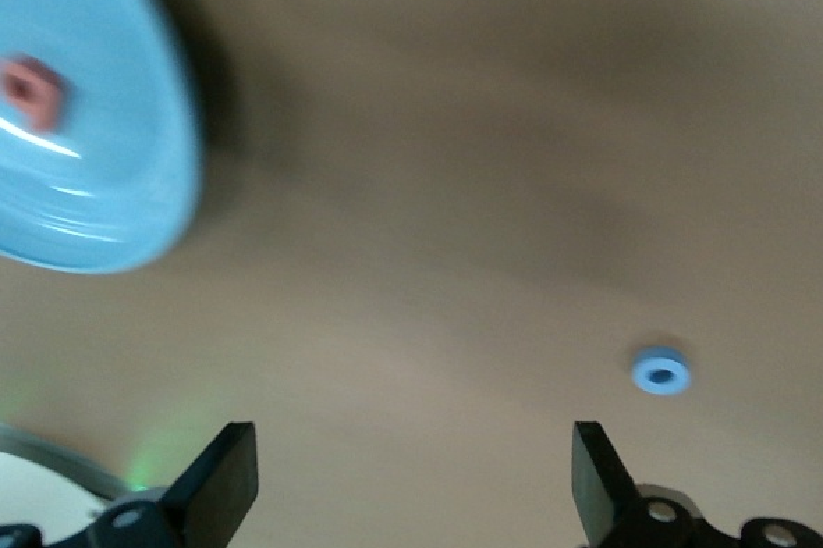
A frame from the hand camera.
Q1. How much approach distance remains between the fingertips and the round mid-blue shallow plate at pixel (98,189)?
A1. 10 cm.

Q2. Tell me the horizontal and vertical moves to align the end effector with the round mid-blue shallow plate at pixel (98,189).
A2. Left 16 cm, up 7 cm.

